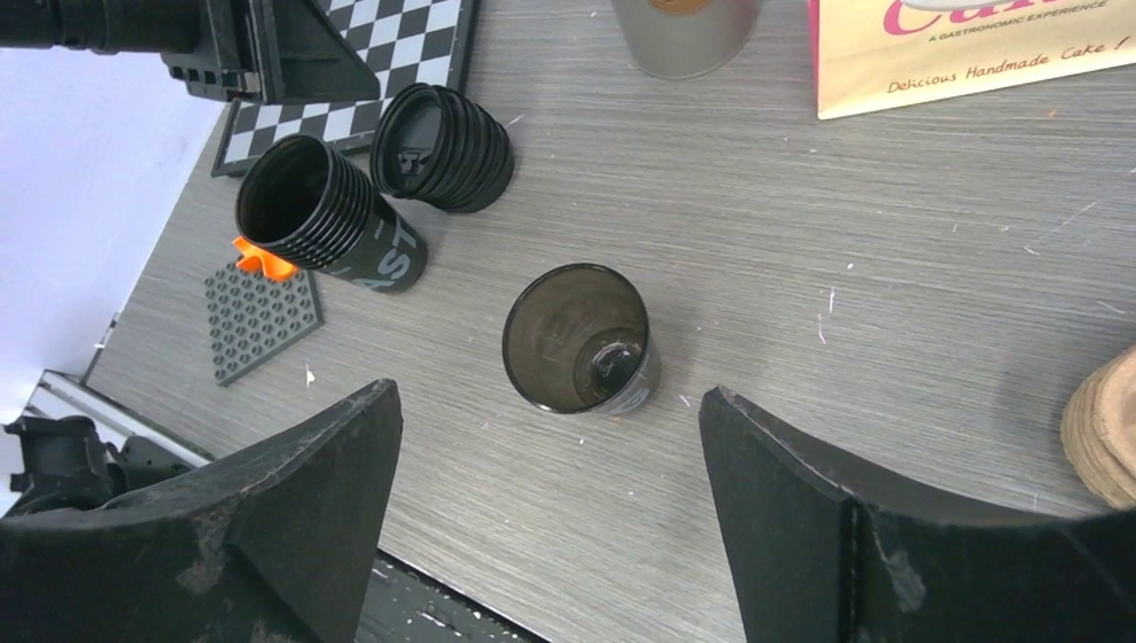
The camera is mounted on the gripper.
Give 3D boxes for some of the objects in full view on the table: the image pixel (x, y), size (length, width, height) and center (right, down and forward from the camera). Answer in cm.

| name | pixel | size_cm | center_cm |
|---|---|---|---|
| transparent black plastic cup | [578, 340] | [8.7, 8.3, 9.3] | [2.2, 2.0, 36.9] |

